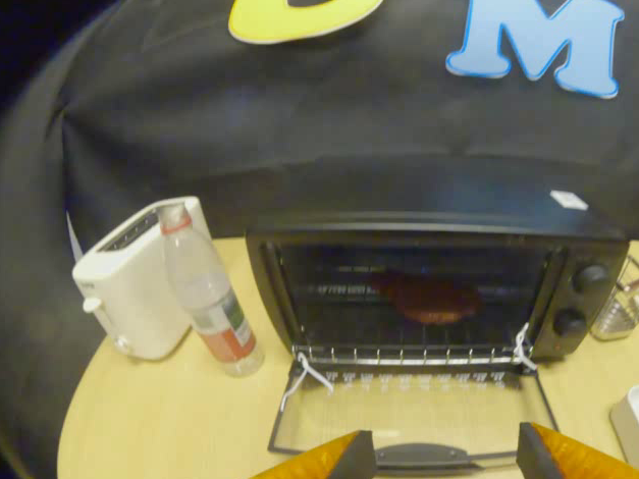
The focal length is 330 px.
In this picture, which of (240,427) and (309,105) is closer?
(240,427)

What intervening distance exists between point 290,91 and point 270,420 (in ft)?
1.857

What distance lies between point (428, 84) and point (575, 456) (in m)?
0.587

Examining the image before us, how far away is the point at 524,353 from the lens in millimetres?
278

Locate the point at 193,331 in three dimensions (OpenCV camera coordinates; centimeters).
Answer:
(-21.2, 14.9, 47.7)

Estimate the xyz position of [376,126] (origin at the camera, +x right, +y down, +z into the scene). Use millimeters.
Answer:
(85, -228, 546)

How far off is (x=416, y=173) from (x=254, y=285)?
337 mm

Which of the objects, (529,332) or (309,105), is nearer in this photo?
(529,332)

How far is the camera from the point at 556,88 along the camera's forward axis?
417 mm

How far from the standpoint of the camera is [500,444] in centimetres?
21.4

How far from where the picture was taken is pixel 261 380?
0.363 m

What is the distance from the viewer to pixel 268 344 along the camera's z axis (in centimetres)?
42.0

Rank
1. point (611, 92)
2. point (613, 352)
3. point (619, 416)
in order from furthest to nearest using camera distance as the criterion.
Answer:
point (611, 92)
point (613, 352)
point (619, 416)

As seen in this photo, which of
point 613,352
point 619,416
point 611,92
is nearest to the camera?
point 619,416

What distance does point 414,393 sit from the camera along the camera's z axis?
30.0cm

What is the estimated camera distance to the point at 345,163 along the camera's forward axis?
0.592 metres

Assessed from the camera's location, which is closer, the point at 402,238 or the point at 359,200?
the point at 402,238

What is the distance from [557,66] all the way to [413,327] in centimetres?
57.2

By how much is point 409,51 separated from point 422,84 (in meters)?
0.075

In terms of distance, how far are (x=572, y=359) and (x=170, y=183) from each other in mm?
827

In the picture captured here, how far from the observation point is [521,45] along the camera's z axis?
0.403 meters

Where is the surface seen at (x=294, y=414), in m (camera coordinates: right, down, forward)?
(-0.042, 0.205, 0.306)

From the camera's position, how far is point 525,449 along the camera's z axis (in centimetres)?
8.9
